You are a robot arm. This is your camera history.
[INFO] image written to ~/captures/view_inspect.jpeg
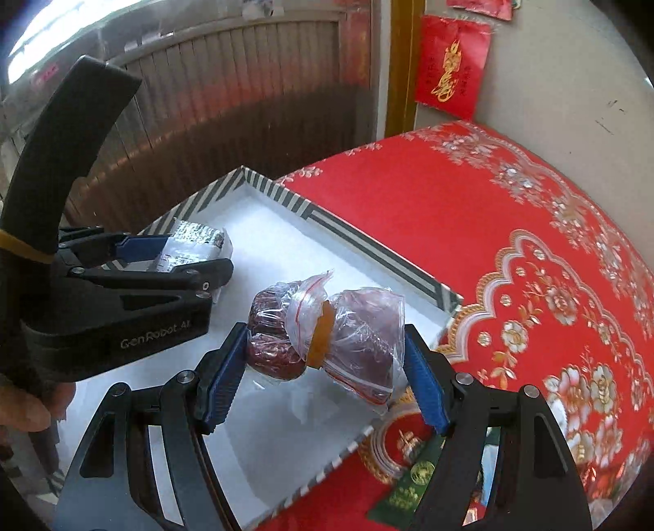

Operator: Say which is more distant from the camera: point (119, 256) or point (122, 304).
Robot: point (119, 256)
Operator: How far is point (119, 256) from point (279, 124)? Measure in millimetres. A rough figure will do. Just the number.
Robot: 410
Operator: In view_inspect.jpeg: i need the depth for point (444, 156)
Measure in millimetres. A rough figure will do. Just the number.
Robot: 301
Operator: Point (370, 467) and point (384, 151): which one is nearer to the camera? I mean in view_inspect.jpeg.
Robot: point (370, 467)
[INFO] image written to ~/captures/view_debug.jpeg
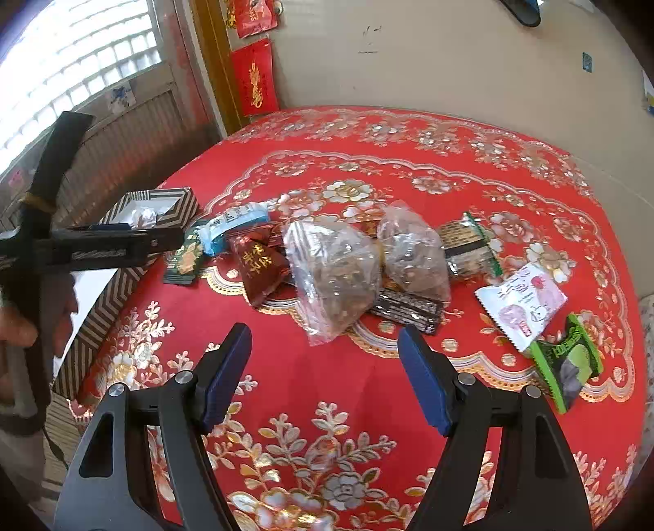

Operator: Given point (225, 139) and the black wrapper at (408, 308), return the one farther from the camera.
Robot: point (225, 139)
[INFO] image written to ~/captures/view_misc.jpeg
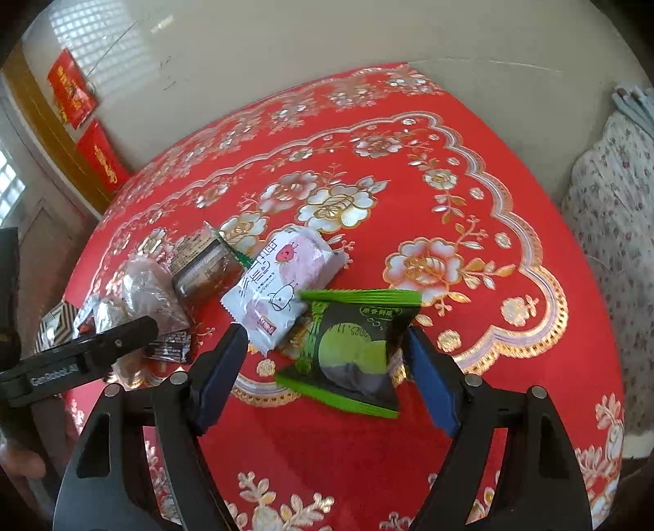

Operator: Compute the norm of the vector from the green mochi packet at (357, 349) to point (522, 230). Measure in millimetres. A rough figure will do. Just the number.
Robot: 133
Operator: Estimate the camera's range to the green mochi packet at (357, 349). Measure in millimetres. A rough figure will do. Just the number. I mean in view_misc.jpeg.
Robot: 101
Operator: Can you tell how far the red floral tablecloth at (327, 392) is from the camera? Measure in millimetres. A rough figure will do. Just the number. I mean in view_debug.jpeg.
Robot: 151
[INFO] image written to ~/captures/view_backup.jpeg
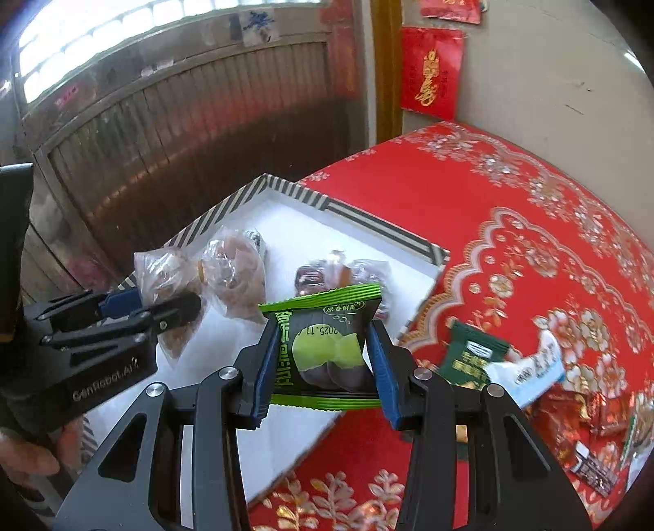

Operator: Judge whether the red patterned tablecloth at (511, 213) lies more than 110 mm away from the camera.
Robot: Yep
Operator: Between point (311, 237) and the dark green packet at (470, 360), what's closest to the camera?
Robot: dark green packet at (470, 360)
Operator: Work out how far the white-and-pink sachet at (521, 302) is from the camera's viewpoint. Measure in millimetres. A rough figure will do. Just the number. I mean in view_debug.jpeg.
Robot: 147
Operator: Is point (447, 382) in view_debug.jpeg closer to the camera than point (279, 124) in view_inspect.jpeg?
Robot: Yep
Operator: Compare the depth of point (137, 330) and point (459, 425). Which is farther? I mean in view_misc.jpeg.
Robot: point (137, 330)
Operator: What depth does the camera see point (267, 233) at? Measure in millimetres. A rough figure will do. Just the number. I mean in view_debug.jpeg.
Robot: 217
